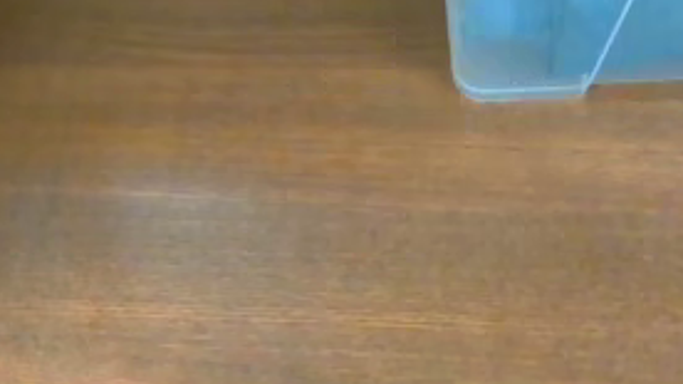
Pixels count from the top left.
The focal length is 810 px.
Pixel x=322, y=70 lies at roughly 20.1 in from the camera.
Pixel x=627, y=348 lies at roughly 16.1 in from the camera.
Pixel x=394, y=251 lies at roughly 17.5 in from the camera.
Pixel x=602, y=251 lies at roughly 17.1 in from the camera.
Pixel x=407, y=35 lies at roughly 20.3 in from the camera.
